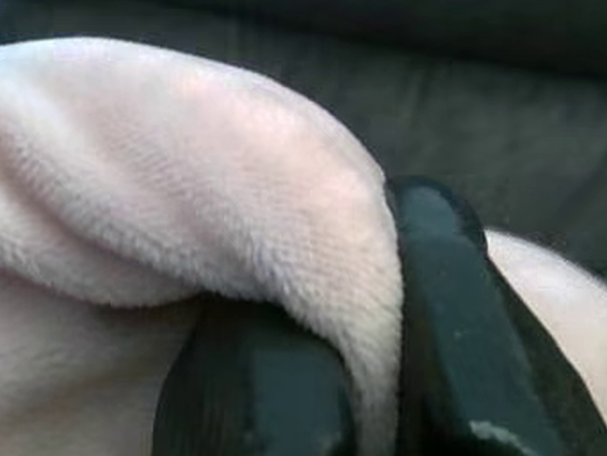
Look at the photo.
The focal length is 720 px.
Which has the larger depth value, the point at (565, 141) or the point at (251, 129)? the point at (565, 141)
Determine whether the point at (337, 81) is positioned farther from the camera than the point at (387, 342). yes
How far do you reckon the point at (565, 141) is from the point at (337, 81), in cm? 18.4 centimeters
depth from camera for the point at (556, 366)
I need it in cm. 6.3 centimeters
Range to the point at (397, 328), in cm? 6.3 centimeters
Distance of the point at (234, 120) from the lens, in cm? 6.7 centimeters
what's the real distance the point at (234, 120) to the point at (397, 328)
I need it in cm. 2.4 centimeters
